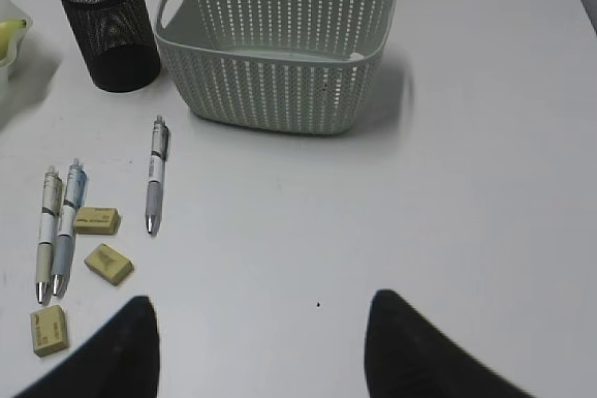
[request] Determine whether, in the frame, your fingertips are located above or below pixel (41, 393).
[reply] above
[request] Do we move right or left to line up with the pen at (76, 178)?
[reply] left
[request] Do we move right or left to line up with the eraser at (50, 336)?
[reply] left
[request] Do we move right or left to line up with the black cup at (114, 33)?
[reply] left
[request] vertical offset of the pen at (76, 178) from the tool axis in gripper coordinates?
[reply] 7.2 cm down
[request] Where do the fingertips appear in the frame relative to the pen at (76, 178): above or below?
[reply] below
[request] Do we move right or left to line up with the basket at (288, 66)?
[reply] right
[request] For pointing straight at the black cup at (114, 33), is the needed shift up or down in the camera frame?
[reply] up
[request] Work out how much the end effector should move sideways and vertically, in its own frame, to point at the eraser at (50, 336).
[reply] 14.6 cm left; 14.2 cm down
